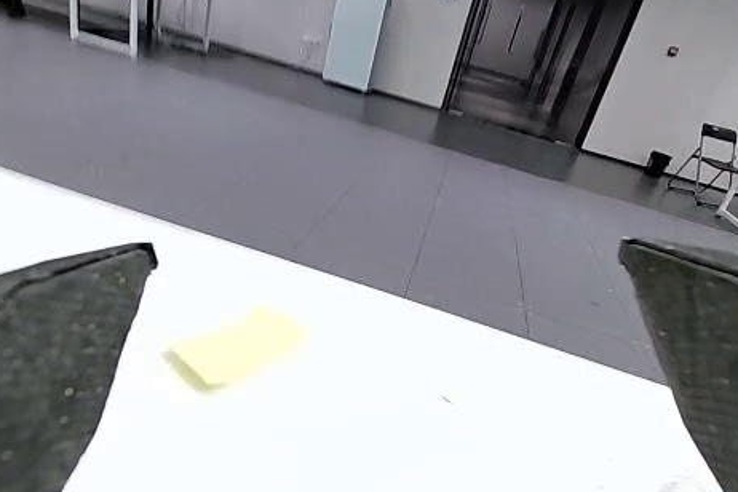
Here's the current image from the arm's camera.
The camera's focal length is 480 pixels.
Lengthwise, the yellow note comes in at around 9.5 centimetres.
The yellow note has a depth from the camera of 34.9 centimetres.
